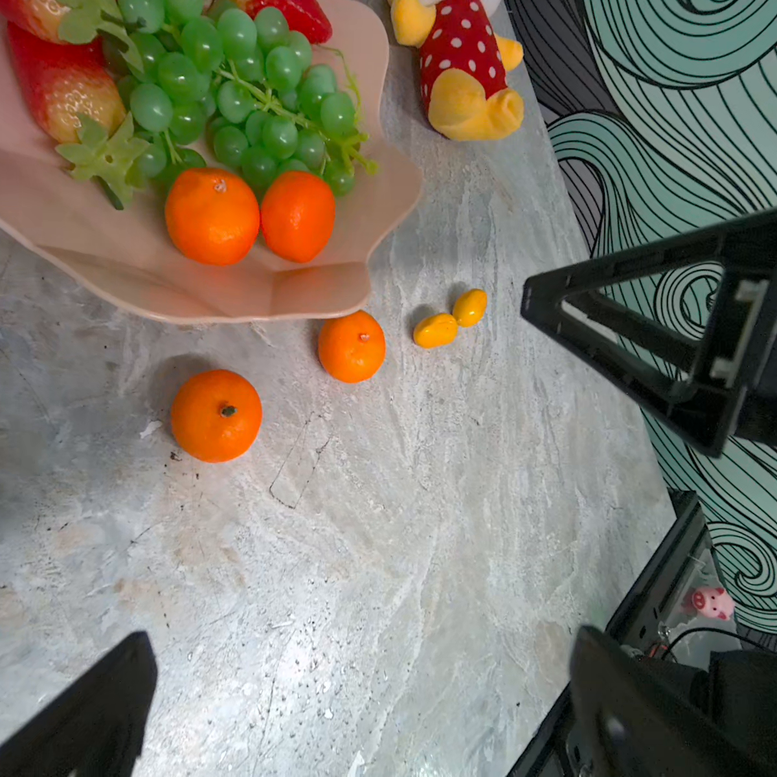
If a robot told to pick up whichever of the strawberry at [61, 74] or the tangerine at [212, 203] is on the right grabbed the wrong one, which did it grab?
the strawberry
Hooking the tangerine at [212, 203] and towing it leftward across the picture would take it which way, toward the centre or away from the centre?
away from the centre
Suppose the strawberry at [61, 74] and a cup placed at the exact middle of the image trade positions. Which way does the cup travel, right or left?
left
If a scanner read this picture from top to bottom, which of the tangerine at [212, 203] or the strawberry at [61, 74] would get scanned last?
the tangerine
